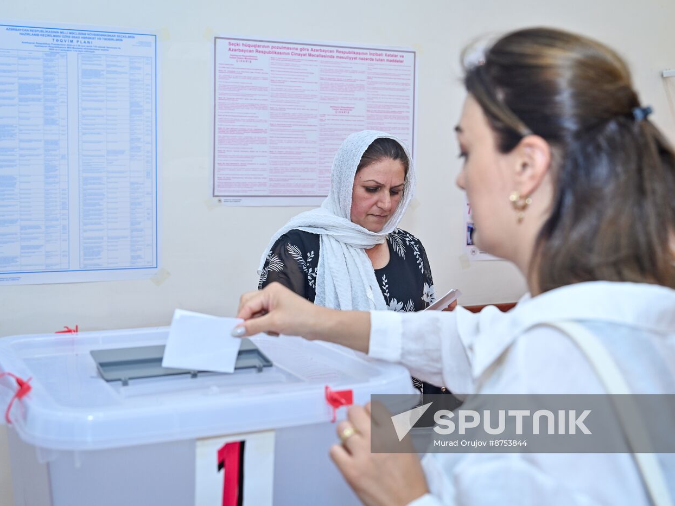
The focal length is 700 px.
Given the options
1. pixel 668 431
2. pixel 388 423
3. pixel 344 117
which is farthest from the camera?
pixel 344 117

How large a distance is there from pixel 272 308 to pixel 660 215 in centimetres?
60

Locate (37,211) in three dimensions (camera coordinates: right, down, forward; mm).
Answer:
(-793, -109, 1851)

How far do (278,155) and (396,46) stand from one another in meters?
0.53

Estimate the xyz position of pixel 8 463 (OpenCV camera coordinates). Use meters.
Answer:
(-0.91, 0.58, 1.93)

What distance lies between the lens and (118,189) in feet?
6.32

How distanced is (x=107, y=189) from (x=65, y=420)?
120 cm

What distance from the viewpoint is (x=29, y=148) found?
71.9 inches

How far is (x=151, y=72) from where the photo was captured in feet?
6.33

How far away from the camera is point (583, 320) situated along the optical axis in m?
0.69

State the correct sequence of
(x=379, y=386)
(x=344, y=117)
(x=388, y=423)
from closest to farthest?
(x=388, y=423) → (x=379, y=386) → (x=344, y=117)

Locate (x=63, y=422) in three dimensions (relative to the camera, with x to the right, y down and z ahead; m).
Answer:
(-0.32, 0.20, 0.82)

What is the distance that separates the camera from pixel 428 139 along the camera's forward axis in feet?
7.59

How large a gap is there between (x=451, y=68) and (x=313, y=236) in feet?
2.66

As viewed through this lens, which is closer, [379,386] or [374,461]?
[374,461]

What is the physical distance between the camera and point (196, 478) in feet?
2.82

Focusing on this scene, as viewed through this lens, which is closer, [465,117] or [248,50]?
[465,117]

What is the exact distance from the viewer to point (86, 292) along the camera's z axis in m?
1.92

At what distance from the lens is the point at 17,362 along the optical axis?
104cm

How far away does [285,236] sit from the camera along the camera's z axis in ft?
6.25

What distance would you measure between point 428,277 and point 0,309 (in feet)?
3.89

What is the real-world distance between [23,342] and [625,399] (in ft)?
3.10

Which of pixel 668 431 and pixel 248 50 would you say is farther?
pixel 248 50
